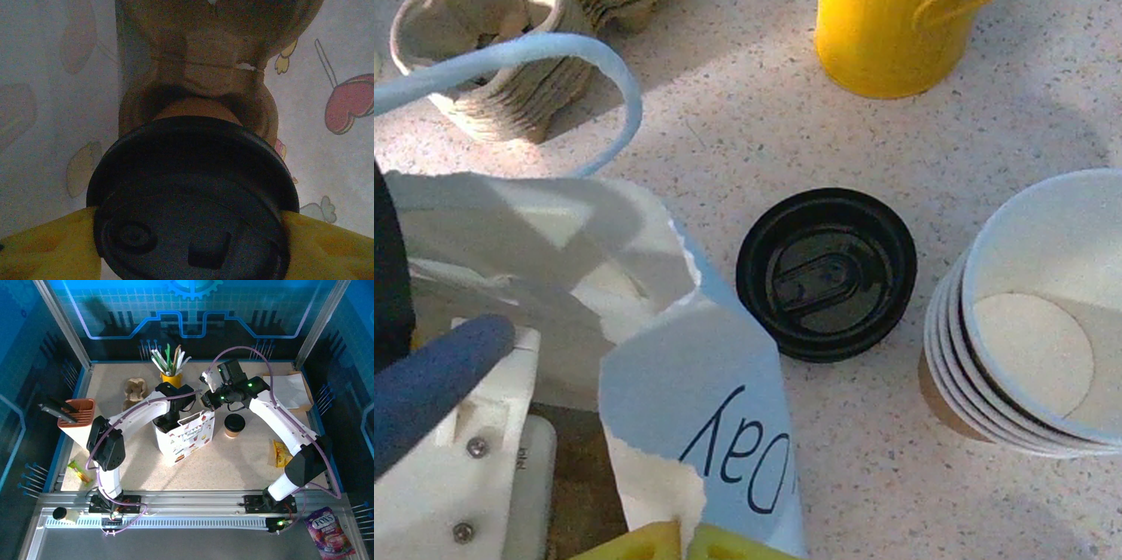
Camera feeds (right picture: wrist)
the white paper bag seen at (701, 384) from gripper fingertips (inches): 1.1
